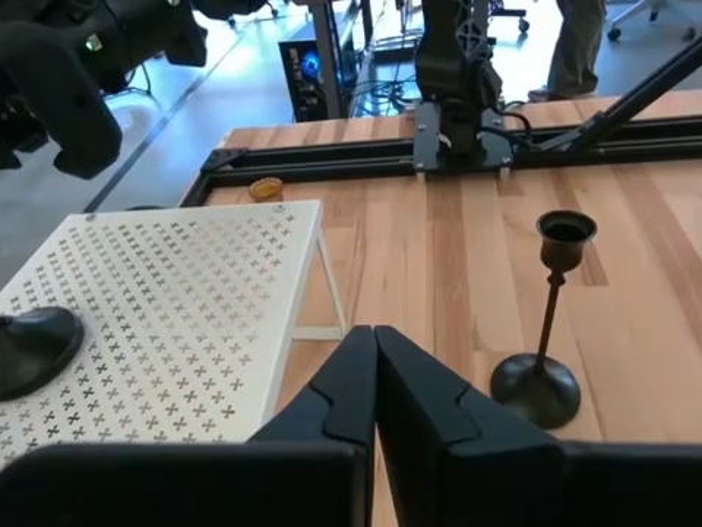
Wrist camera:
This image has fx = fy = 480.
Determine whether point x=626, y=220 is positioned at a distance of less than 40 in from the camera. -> Yes
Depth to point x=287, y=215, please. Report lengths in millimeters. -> Roughly 370 mm from the viewpoint.
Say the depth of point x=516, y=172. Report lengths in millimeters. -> That's 654 mm.
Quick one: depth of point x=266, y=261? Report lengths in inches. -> Estimated at 13.1 in.
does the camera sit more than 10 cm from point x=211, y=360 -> Yes
